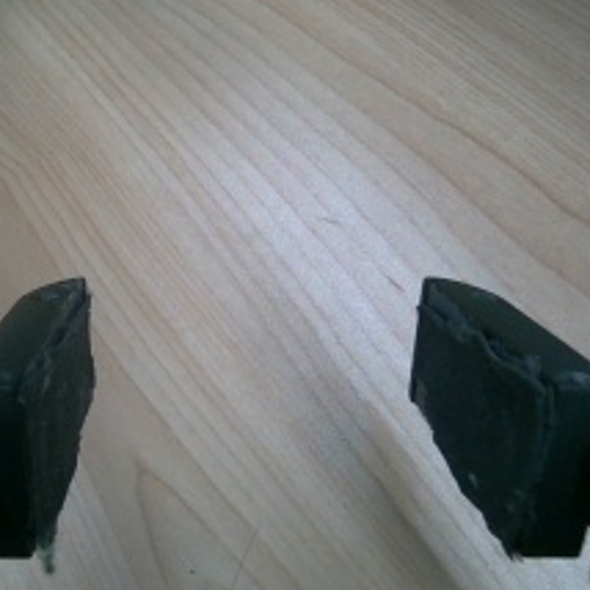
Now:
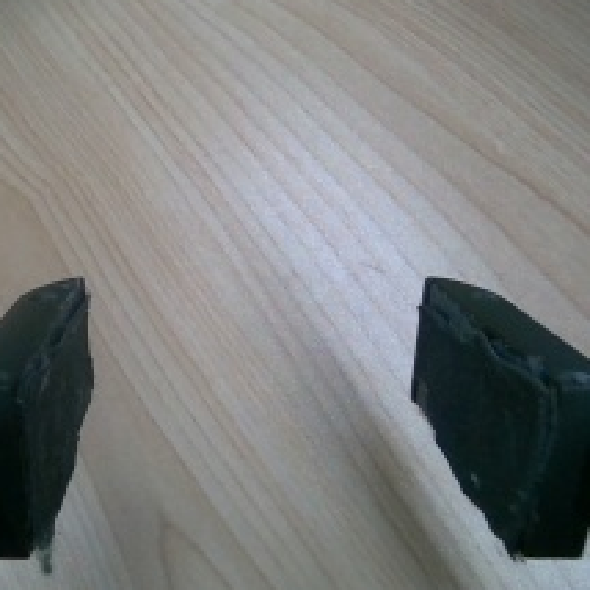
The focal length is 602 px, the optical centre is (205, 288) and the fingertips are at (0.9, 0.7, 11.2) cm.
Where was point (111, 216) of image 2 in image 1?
[82, 191]
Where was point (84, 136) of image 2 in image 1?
[53, 118]
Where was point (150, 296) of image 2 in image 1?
[128, 270]
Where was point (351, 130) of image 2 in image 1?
[304, 97]
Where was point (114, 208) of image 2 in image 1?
[84, 182]
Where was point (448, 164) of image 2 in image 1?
[397, 123]
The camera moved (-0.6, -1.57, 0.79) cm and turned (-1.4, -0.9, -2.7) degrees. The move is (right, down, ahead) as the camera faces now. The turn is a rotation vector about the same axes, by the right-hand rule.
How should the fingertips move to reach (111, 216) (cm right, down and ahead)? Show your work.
In image 1: (82, 191)
Lens distortion: small
Without the rotation = (82, 191) rotated by (1.4, 0.9, 2.7) degrees = (96, 171)
Disparity in y = 171 - 216 = -45 px
Pixels from centre = 171 - 288 = -117 px
Depth = (focal length * move down - pixels from centre * move ahead) / disparity = (602 * (-1.57) - (-117) * 0.79) / (-45) = (-945.14 - (-92.43)) / (-45) = -852.71 / (-45) = 18.9 cm
Right of the camera = (x - centre x) * depth / focal length = (111 - 205) * 18.9 / 602 = -3.0 cm
Down from the camera = (y - centre y) * depth / focal length = (216 - 288) * 18.9 / 602 = -2.3 cm
Offset = (right, down, depth) - fingertips = (-3.0, -2.3, 18.9) - (0.9, 0.7, 11.2) = (-3.9, -3.0, 7.7) cm
Between the fingers? no
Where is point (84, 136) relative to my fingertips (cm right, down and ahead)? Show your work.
In image 1: (53, 118)
Lens distortion: small
Without the rotation = (53, 118) rotated by (1.4, 0.9, 2.7) degrees = (70, 96)
Disparity in y = 96 - 136 = -40 px
Pixels from centre = 96 - 288 = -192 px
Depth = (focal length * move down - pixels from centre * move ahead) / disparity = (602 * (-1.57) - (-192) * 0.79) / (-40) = (-945.14 - (-151.68)) / (-40) = -793.46 / (-40) = 19.8 cm
Right of the camera = (x - centre x) * depth / focal length = (84 - 205) * 19.8 / 602 = -4.0 cm
Down from the camera = (y - centre y) * depth / focal length = (136 - 288) * 19.8 / 602 = -5.0 cm
Offset = (right, down, depth) - fingertips = (-4.0, -5.0, 19.8) - (0.9, 0.7, 11.2) = (-4.9, -5.7, 8.6) cm
Between the fingers? no
